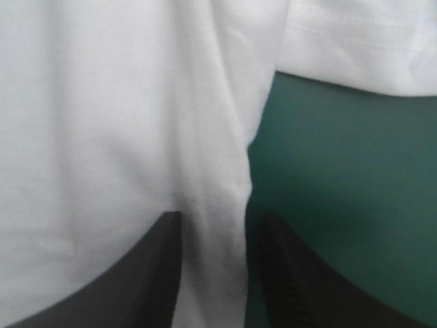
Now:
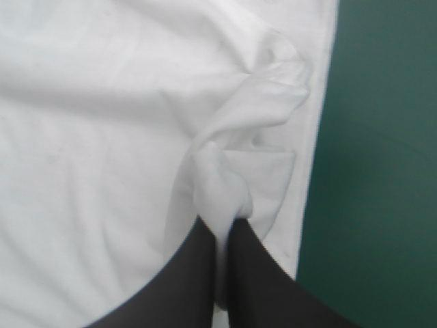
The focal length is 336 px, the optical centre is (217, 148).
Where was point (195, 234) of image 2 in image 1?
on the gripper
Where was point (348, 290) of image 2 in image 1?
out of view
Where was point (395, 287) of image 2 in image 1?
out of view
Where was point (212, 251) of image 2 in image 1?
on the gripper
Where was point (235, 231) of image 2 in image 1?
on the gripper
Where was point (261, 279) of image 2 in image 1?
on the gripper
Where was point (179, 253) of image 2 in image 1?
on the gripper
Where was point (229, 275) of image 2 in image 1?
on the gripper
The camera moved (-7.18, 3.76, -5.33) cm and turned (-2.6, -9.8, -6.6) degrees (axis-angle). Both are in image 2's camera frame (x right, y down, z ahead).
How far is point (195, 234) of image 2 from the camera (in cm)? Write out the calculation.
Match in image 1: it moves with the camera, so can't triangulate
Depth by eye ≈ 10.0 cm
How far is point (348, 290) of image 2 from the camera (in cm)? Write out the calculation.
Match in image 1: out of view, so can't triangulate
Depth by eye ≈ 19.8 cm
